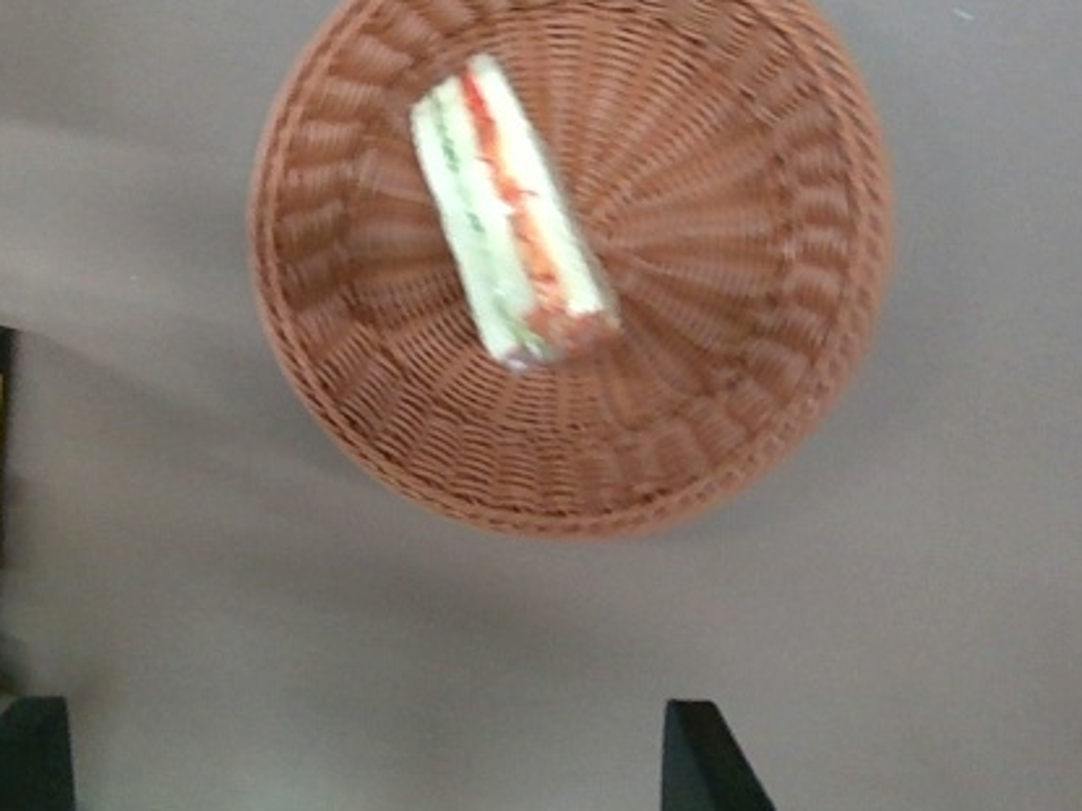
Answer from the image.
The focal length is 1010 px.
Looking at the frame, which way is the basket located at <731, 379> from the sandwich, up or down?
=> down
The sandwich: which way does the basket located at <731, 379> have to move to get there, right or left?
=> left
is a 1 inch opening between the fingers wide enough for the sandwich?
=> no
